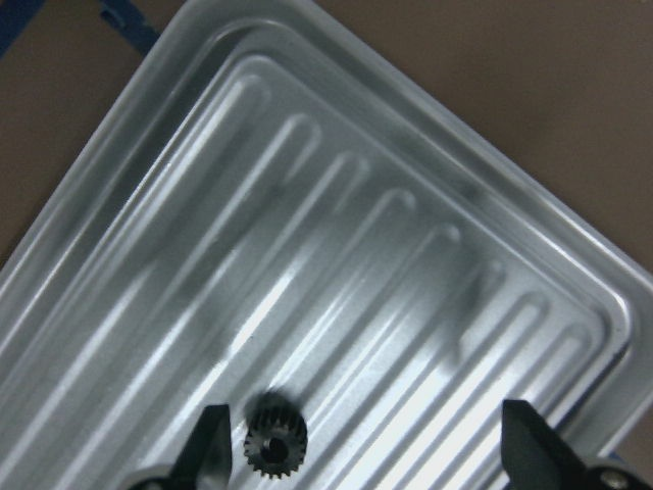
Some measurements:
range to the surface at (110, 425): 170 mm.
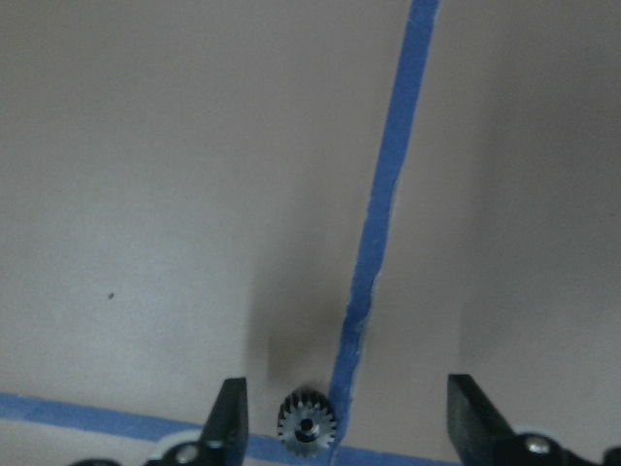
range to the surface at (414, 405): 182 mm.
